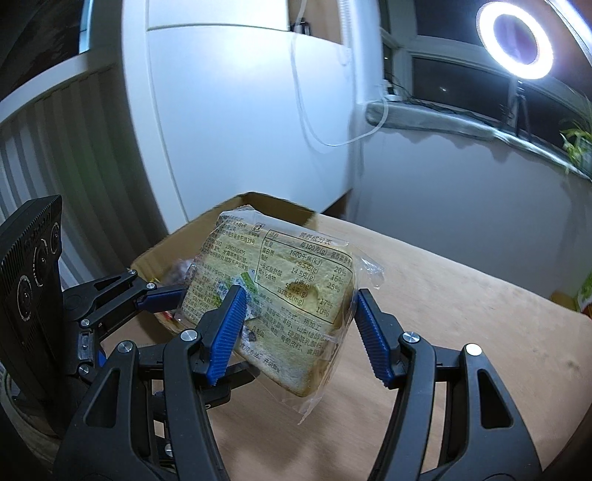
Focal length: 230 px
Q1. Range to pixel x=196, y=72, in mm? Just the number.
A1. 259

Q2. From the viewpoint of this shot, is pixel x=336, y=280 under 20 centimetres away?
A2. Yes

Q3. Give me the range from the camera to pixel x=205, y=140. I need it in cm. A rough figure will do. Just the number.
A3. 33

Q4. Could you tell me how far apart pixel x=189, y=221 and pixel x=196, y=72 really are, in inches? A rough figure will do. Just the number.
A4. 10

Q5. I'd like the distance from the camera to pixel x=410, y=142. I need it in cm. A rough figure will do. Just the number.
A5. 61

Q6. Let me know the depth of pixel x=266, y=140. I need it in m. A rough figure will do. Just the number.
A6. 0.43

